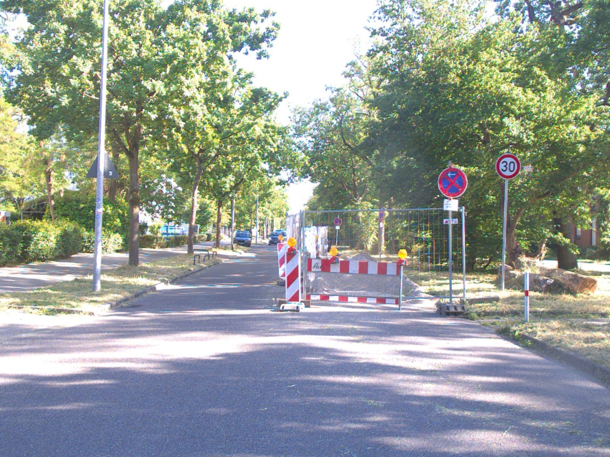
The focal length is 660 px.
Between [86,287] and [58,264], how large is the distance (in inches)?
397

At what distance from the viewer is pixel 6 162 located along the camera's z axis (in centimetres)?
5922

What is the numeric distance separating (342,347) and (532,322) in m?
3.66

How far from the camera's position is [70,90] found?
781 inches

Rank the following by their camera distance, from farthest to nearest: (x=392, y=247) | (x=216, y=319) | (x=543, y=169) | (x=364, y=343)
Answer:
(x=392, y=247) → (x=543, y=169) → (x=216, y=319) → (x=364, y=343)

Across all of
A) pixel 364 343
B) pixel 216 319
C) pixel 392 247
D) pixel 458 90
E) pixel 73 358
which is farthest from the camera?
pixel 392 247

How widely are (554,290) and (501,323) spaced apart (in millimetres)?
5191

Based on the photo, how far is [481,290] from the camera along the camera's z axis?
51.7 feet

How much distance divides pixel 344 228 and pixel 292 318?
164 ft

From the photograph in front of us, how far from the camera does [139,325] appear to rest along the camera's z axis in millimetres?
11351

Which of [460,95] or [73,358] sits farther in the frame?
[460,95]

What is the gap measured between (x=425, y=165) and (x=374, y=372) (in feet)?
65.2

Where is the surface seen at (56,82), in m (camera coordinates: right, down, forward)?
(-7.98, -4.48, 20.91)

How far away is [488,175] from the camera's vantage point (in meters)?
19.2

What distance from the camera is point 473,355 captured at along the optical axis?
874 centimetres

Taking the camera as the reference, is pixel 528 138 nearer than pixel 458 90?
Yes

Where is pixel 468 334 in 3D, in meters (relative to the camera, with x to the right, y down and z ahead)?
(2.64, 1.62, 10.65)

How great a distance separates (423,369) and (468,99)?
1462cm

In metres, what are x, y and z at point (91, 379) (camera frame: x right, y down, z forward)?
(-2.30, 1.55, 7.03)

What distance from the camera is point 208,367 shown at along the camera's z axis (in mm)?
7602

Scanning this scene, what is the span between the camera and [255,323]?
1142 centimetres

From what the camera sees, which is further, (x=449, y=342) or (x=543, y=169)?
(x=543, y=169)

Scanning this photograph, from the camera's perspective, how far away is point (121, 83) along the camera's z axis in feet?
66.7
